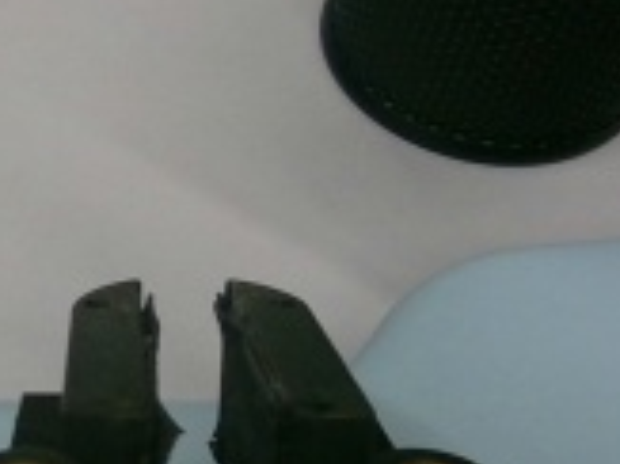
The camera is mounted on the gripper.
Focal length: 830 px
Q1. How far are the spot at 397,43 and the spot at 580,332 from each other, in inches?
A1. 3.4 inches.

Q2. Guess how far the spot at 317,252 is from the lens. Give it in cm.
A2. 19.3 centimeters.

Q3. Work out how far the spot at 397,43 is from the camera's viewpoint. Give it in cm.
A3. 20.2 centimeters.

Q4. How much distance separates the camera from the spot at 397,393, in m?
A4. 0.137 meters.

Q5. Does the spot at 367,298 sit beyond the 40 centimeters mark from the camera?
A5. No.

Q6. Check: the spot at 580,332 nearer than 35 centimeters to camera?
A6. Yes.

